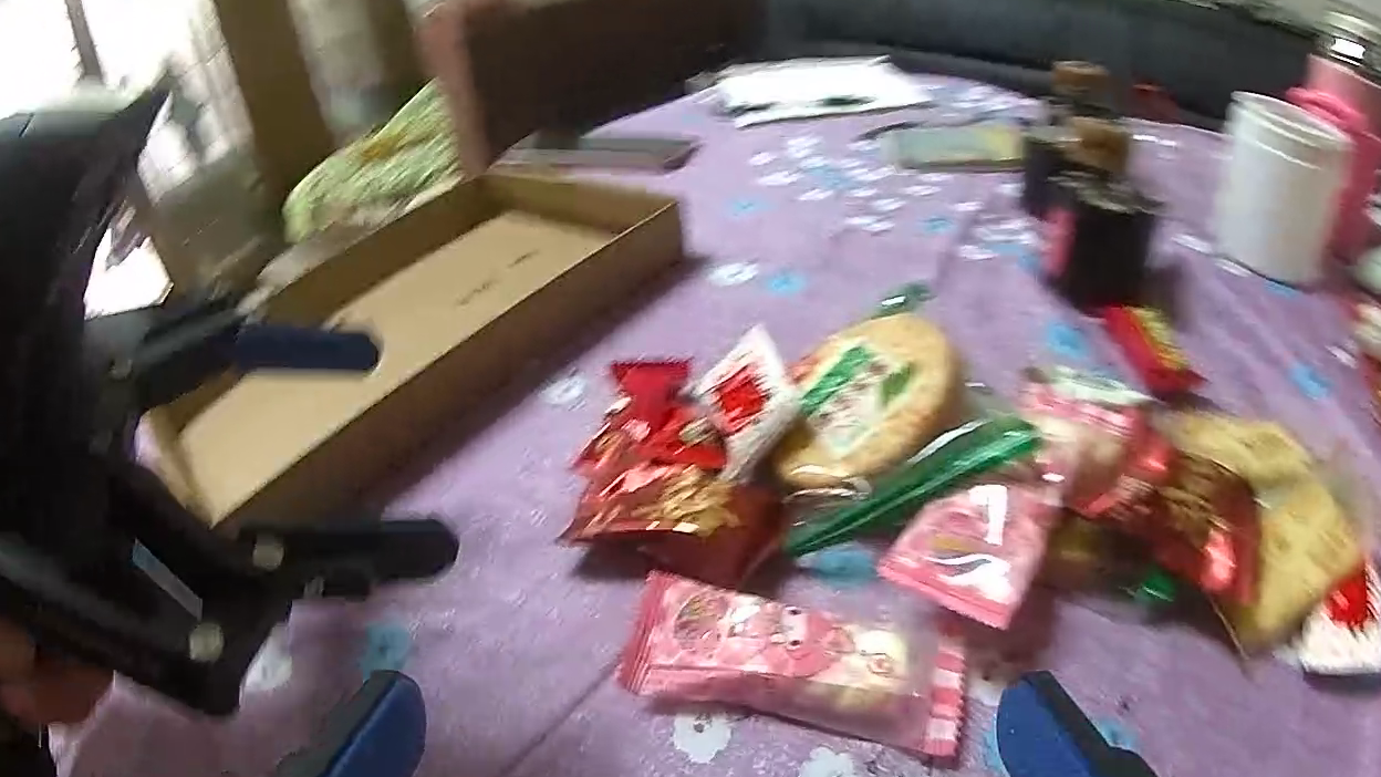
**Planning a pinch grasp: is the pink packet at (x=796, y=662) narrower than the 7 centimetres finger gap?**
Yes

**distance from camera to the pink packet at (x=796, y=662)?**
Roughly 177 millimetres

